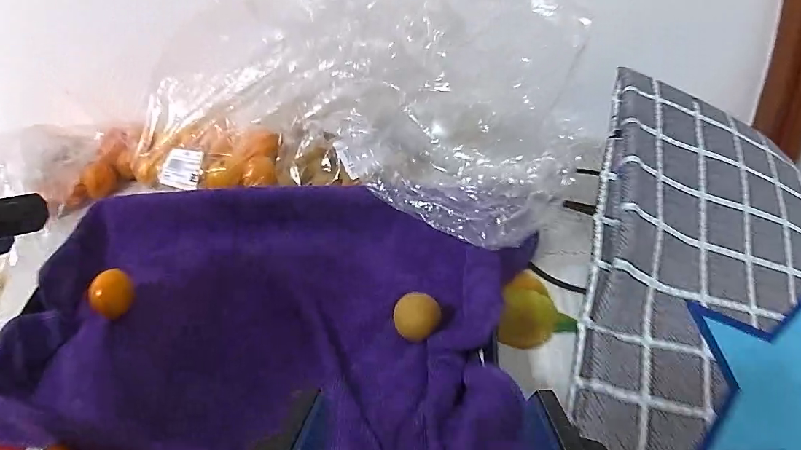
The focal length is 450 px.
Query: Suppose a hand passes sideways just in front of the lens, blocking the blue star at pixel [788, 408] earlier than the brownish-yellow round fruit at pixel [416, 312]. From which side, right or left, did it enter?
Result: right
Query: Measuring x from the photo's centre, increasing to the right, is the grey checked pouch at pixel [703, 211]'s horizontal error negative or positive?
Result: positive
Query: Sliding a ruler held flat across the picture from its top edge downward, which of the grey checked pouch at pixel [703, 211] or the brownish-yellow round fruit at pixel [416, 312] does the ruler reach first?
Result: the grey checked pouch
